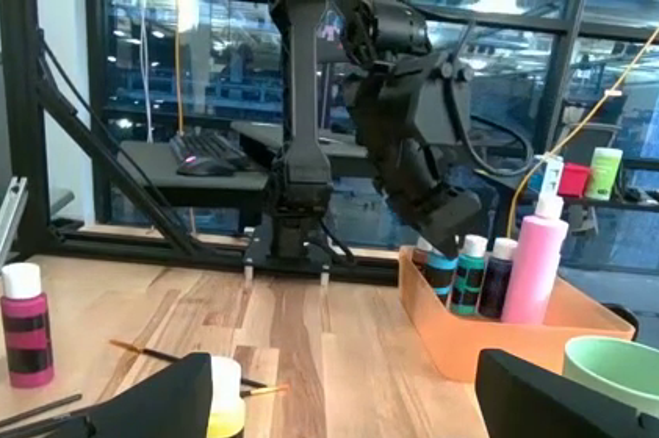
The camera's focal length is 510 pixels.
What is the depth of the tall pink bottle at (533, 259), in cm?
57.1
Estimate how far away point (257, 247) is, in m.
0.754
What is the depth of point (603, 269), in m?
3.601
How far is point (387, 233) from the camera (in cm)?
354.8
